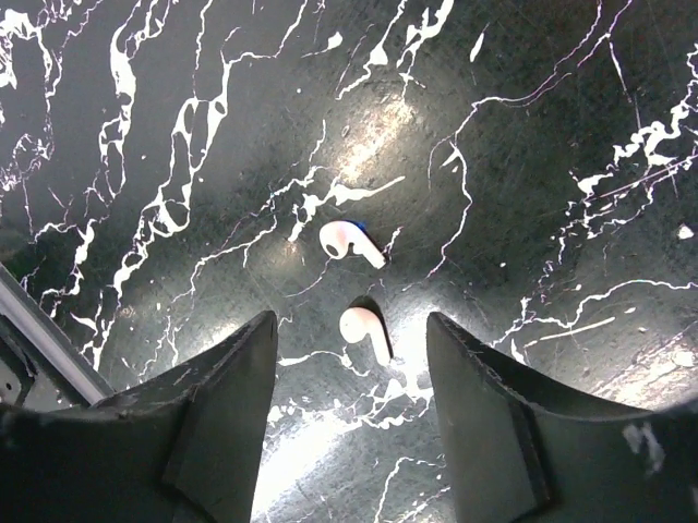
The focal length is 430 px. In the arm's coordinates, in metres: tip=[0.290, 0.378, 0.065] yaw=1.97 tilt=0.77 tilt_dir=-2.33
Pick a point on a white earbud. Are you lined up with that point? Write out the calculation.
White earbud: at (352, 239)
Spot straight below the gripper: (391, 288)
Error right in the picture ≈ -0.016 m
Error up in the picture ≈ 0.023 m
Picture right, in the arm's axes = (cos(yaw), sin(yaw)) = (cos(1.97), sin(1.97)) = (-0.389, 0.921)
Picture up, in the arm's axes = (-sin(yaw), cos(yaw)) = (-0.921, -0.389)
Move = error right · picture right + error up · picture up = -0.016 · (-0.389, 0.921) + 0.023 · (-0.921, -0.389) = (-0.015, -0.024) m
New position = tip + move = (0.290, 0.378) + (-0.015, -0.024) = (0.275, 0.354) m
Distance to move = √((-0.015)² + (-0.024)²) = 0.028 m
Lined up (within 0.02 m)? 0.028 ≥ 0.02, so no
